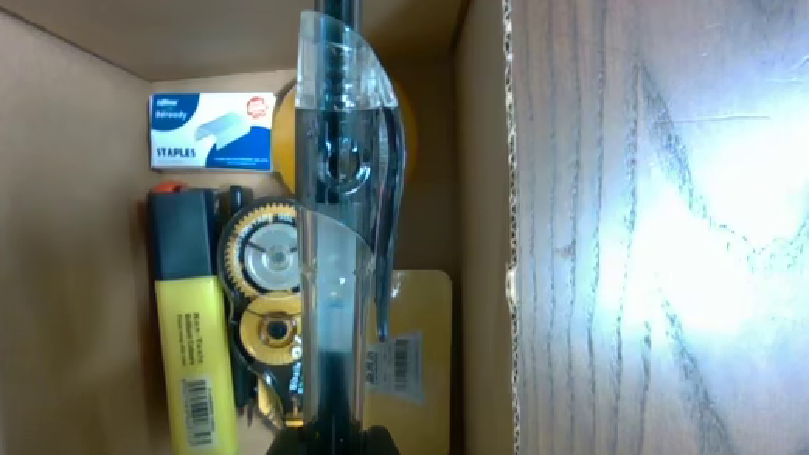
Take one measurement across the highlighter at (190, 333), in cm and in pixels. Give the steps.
Physical size ≈ 2.5 cm
Edge pixels: (160, 336), (225, 330)
Apparent size = √((225 - 160)² + (336 - 330)²) = 65 px
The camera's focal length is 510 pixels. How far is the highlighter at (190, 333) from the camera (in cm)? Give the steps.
Distance = focal length · physical size / apparent size = 510 · 2.5 / 65 = 19.6 cm
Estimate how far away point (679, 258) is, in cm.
19.4
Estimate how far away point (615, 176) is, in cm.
19.5
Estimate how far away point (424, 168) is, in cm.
20.0
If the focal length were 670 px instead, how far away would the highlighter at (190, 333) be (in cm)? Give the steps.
Distance = focal length · physical size / apparent size = 670 · 2.5 / 65 = 25.8 cm
